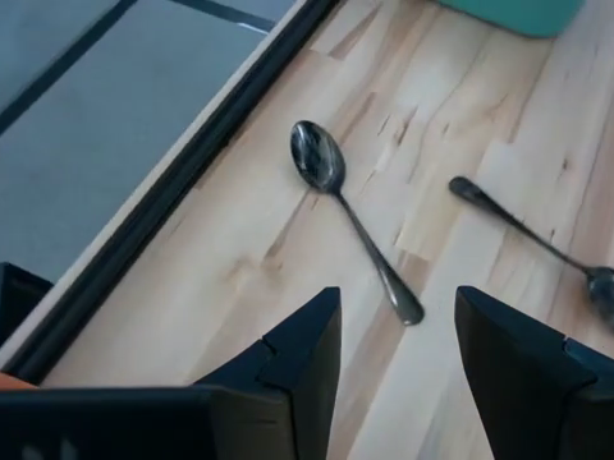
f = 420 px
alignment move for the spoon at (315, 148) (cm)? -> 5.1 centimetres left and 0.1 centimetres up
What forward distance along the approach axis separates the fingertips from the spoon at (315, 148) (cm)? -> 27.2 centimetres
